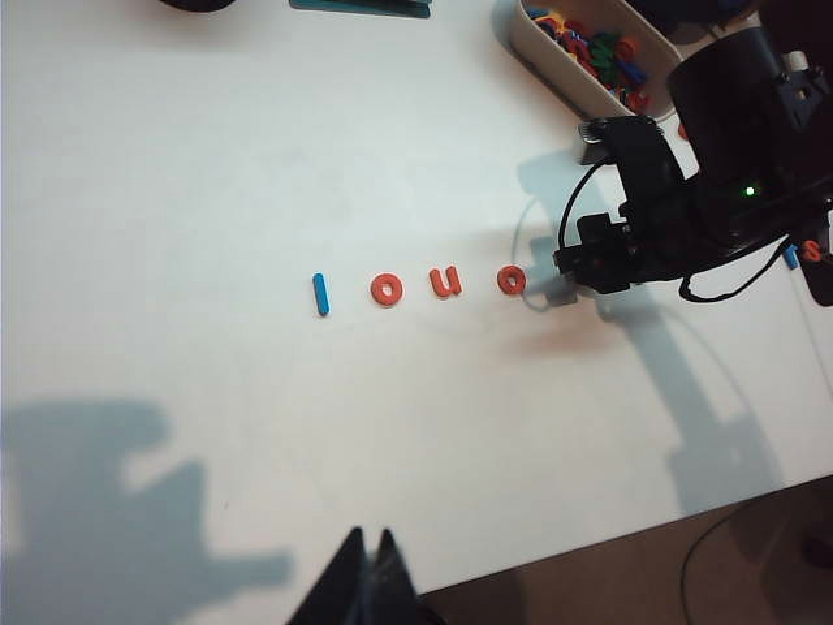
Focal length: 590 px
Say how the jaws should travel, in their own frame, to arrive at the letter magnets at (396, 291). 0.7 in to the left, 5.0 in down and 13.7 in forward
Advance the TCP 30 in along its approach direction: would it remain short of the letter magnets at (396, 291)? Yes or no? no
